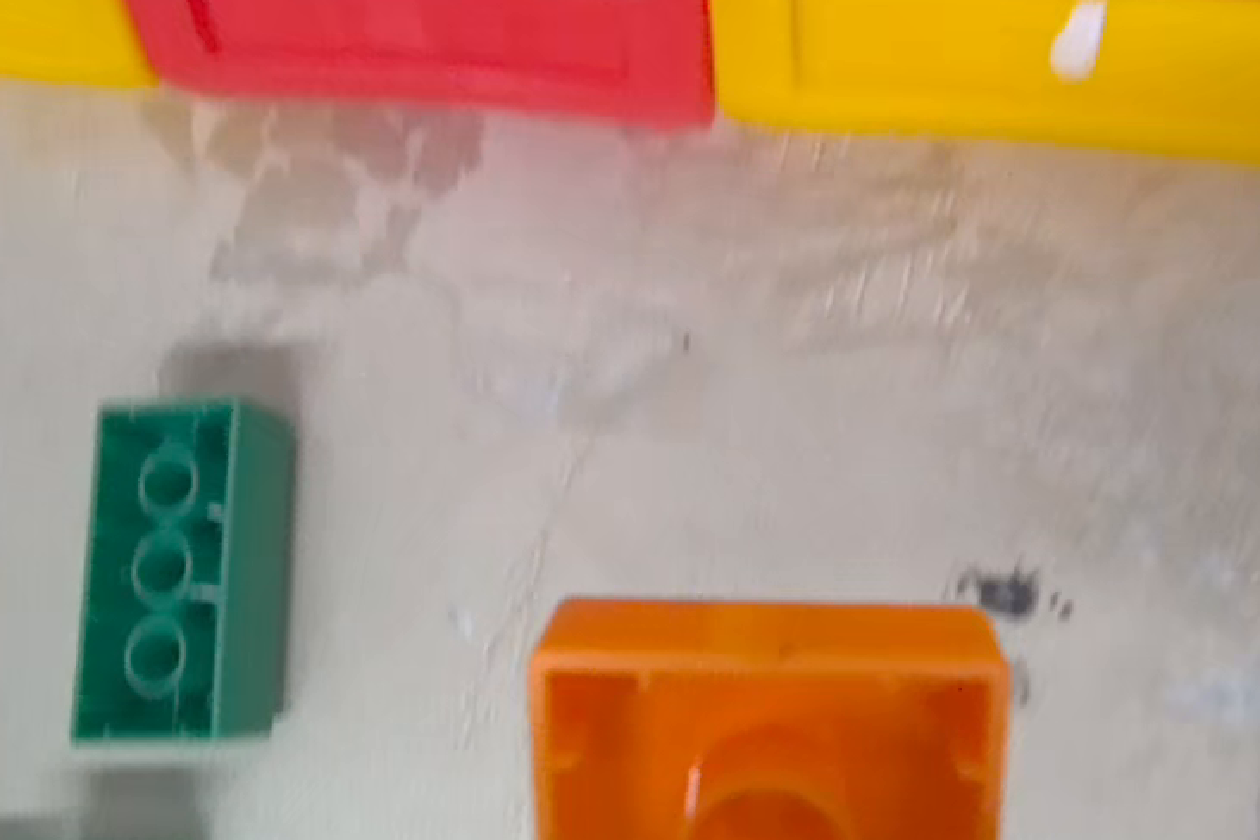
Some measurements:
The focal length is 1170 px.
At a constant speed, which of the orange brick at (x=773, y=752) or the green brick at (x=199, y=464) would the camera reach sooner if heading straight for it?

the orange brick

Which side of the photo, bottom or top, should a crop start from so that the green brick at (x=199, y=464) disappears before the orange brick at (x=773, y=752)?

top

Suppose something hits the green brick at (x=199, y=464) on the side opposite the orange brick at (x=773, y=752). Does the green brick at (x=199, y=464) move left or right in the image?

right

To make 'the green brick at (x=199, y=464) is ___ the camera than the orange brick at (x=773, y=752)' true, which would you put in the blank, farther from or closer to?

farther from

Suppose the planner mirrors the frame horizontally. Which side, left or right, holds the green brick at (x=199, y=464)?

right

